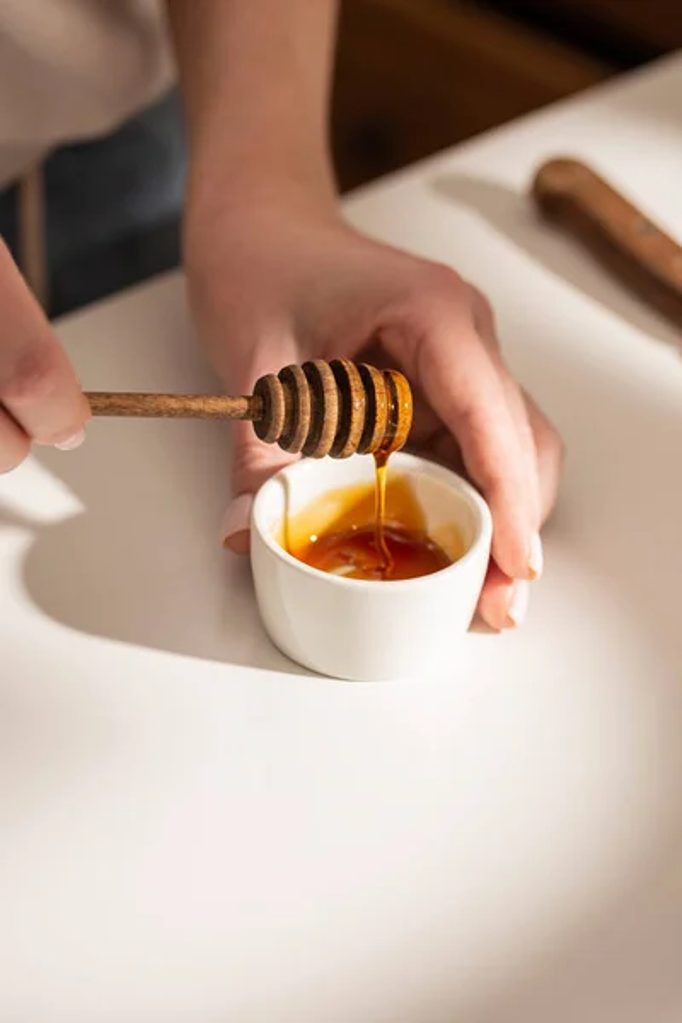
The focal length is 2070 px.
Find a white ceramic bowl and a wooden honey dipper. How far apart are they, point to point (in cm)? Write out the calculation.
White ceramic bowl: at (369, 606), depth ≈ 59.1 cm
Wooden honey dipper: at (297, 410), depth ≈ 58.5 cm
Gap in the image plane ≈ 5.9 cm
Depth gap = 59.1 - 58.5 = 0.6 cm
Distance = √(gap in the image plane² + depth gap²) = √(5.9² + 0.6²) = 5.9 cm
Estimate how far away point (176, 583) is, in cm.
64.3
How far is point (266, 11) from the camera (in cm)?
76.6
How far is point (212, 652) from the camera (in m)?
0.620
